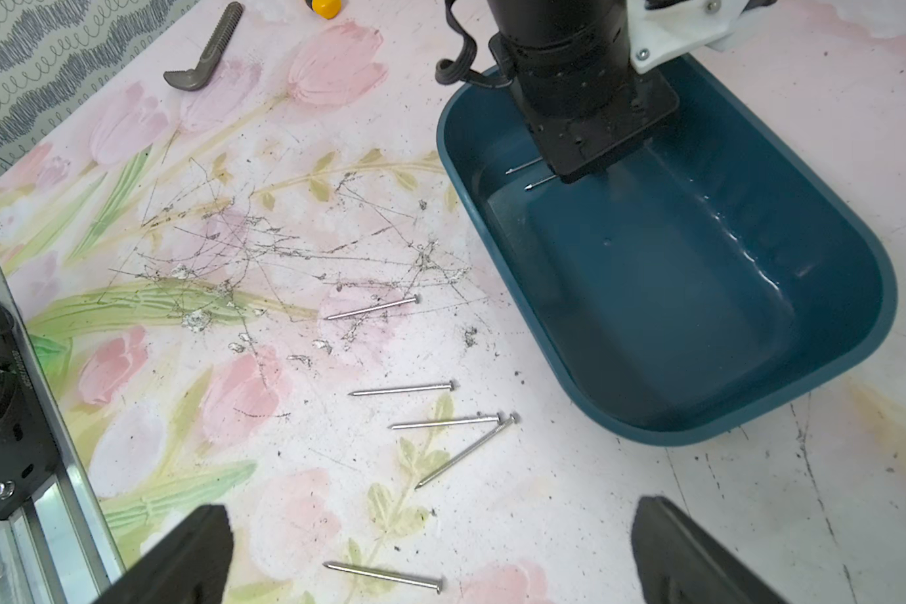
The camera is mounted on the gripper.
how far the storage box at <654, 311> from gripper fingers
About 0.244 metres from the storage box at <654, 311>.
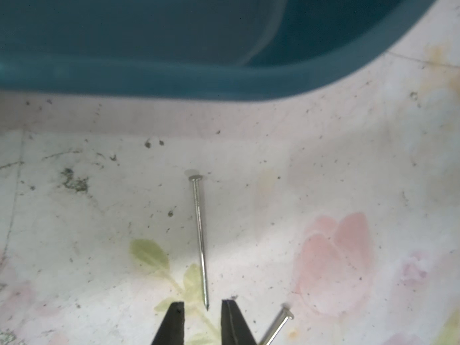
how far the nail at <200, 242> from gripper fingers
About 0.035 metres from the nail at <200, 242>.
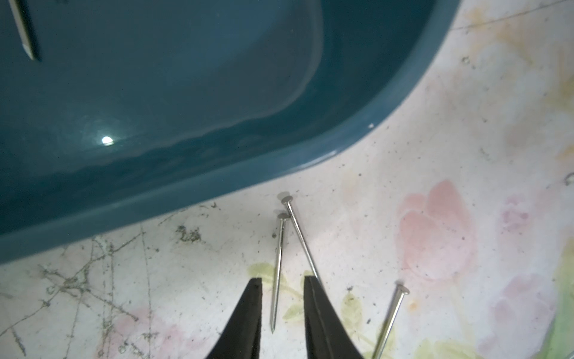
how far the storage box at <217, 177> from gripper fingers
About 0.074 metres from the storage box at <217, 177>.
